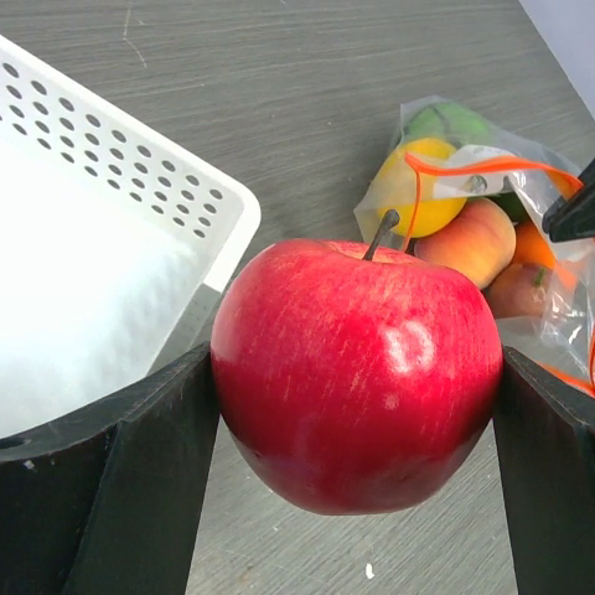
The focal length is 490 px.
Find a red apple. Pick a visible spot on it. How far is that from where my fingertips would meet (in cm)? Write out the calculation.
Where the fingertips would meet: at (352, 355), depth ≈ 14.9 cm
Red apple: at (357, 368), depth ≈ 10.1 cm
Ahead = object depth − fingertip depth = 10.1 − 14.9 = -4.8 cm
Right of the fingertips ≈ 0.2 cm
Down from the fingertips ≈ -0.3 cm
Straight-line distance = √(ahead² + right² + down²) = √((-4.8)² + 0.2² + (-0.3)²) = 4.8 cm
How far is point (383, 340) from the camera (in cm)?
10.3
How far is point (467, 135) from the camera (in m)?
0.384
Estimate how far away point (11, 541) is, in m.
0.060
